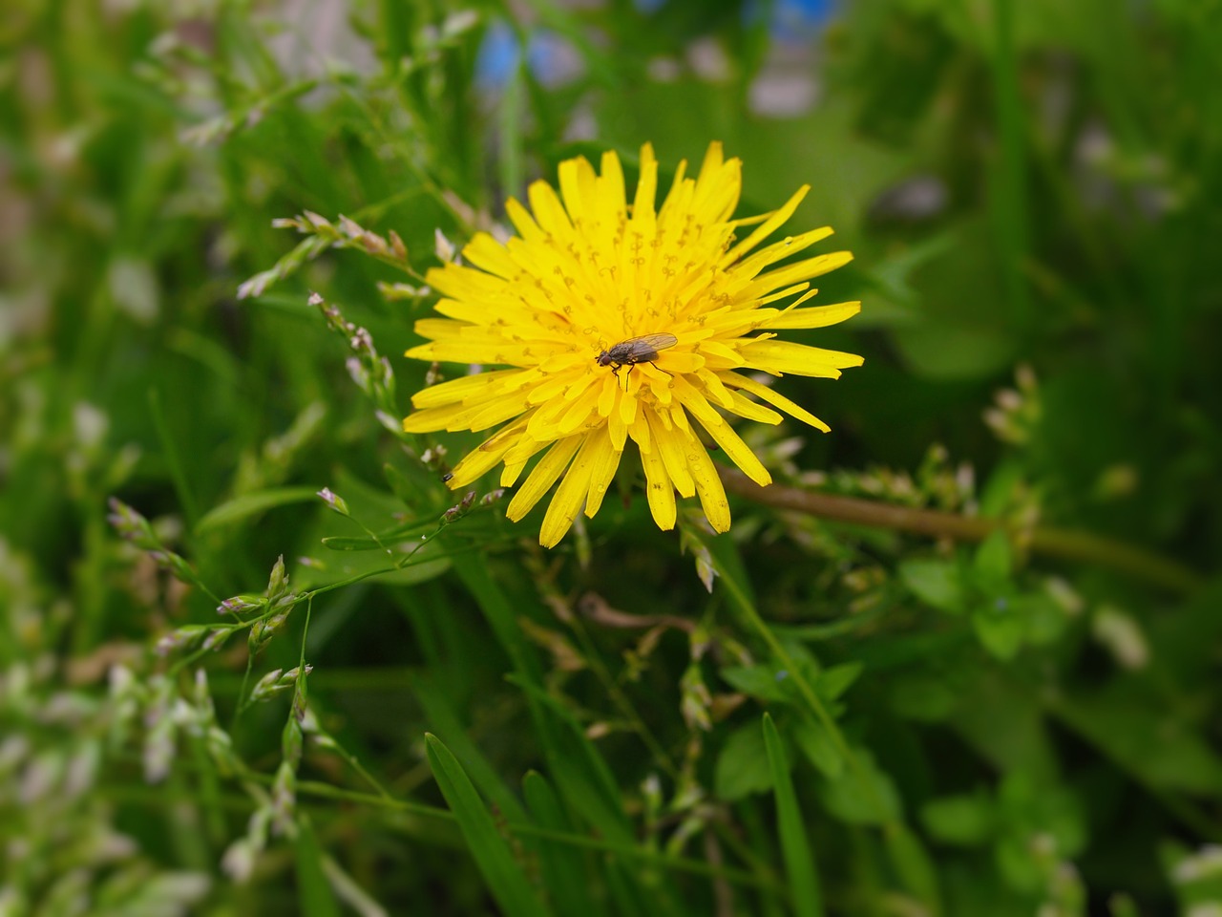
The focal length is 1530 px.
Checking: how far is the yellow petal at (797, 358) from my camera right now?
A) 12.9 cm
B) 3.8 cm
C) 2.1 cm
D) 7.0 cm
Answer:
A)
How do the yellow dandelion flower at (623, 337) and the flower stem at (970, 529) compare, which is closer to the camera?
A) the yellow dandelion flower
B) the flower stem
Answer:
A)
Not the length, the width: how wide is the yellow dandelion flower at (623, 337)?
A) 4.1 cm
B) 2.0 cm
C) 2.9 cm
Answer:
A)
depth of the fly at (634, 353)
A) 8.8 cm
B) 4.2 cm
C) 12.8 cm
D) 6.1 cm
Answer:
C)
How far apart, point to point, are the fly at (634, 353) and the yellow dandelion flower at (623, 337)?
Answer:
0.6 cm
